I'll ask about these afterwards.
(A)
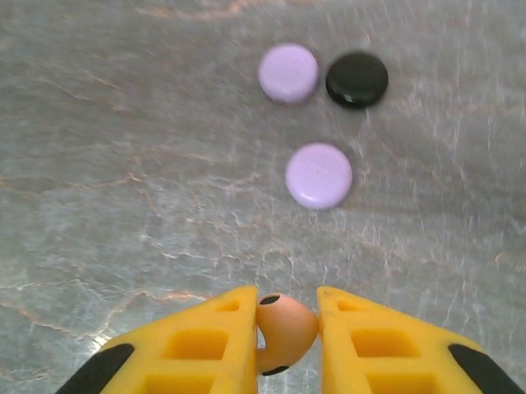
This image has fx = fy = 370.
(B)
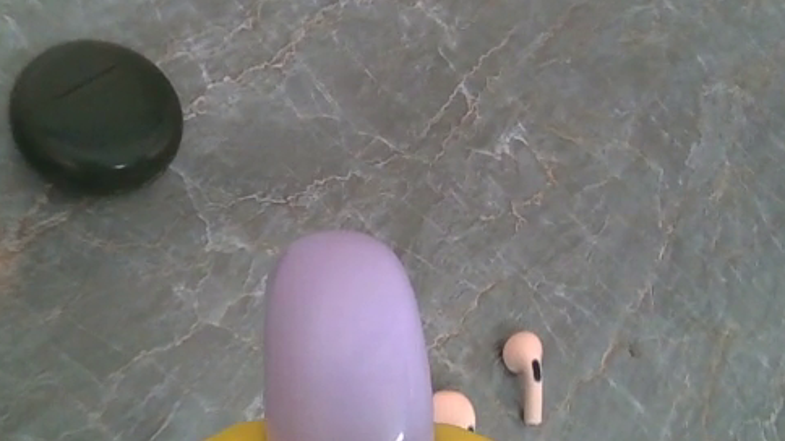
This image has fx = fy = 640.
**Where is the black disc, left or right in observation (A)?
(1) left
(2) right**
2

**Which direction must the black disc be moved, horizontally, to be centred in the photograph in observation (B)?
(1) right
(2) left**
1

